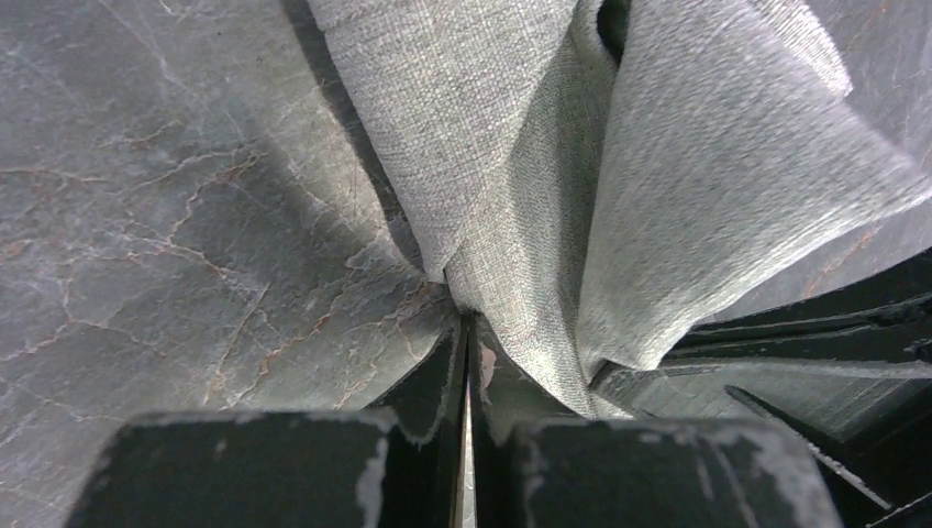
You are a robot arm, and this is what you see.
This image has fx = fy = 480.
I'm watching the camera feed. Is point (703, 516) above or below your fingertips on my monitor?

Below.

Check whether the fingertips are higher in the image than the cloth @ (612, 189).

No.

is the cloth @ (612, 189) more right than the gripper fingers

Yes.

